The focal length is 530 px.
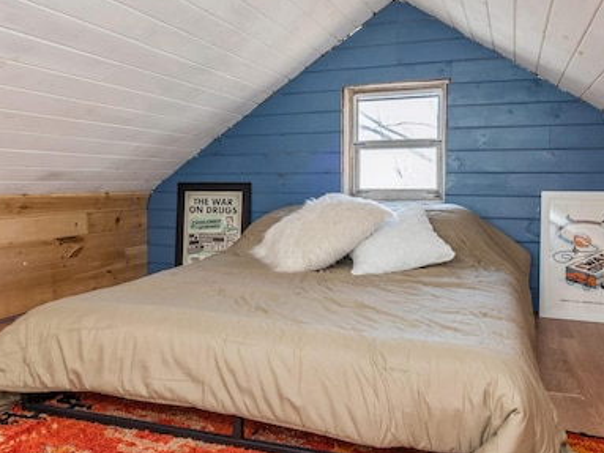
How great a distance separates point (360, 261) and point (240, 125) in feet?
5.61

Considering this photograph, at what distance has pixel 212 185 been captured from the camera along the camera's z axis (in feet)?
13.0

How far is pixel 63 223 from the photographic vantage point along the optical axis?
3.41m

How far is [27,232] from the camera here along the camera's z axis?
3151 mm

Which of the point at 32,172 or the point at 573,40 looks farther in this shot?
the point at 32,172

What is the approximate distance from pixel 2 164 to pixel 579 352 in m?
3.02

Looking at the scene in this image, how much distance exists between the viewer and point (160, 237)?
4.16m

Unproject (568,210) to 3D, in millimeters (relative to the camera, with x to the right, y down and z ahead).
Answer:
(1576, -101, 3196)

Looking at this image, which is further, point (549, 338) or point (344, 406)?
point (549, 338)

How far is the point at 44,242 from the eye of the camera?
330 centimetres

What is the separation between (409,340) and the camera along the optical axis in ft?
4.92

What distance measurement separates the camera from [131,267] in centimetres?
406

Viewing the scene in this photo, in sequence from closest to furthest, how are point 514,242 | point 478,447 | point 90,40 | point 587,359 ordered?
point 478,447 < point 90,40 < point 587,359 < point 514,242

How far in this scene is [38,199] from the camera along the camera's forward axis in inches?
125

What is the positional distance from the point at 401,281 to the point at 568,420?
2.55 ft

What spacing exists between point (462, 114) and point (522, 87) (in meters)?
0.37

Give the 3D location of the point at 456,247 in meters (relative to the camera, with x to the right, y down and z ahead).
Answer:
(0.81, 0.10, 2.81)

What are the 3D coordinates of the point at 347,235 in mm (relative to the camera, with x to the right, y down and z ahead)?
(224, 43, 2648)

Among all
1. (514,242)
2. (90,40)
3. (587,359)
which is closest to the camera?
(90,40)

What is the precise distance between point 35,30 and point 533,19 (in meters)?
2.00

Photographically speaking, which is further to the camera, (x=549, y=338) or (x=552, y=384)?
(x=549, y=338)

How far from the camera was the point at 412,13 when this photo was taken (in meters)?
3.35

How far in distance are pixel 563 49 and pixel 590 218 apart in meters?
1.20
